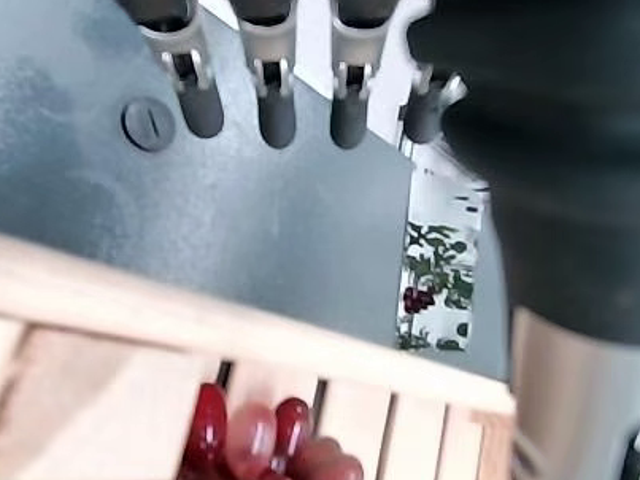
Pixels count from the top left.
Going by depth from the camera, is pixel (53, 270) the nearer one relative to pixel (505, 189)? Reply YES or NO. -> NO
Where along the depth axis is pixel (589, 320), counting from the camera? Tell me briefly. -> About 2.5 inches from the camera.
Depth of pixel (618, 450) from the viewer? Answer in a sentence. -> It's about 2.8 inches away.
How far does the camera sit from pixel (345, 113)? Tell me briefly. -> 6.7 inches or so.
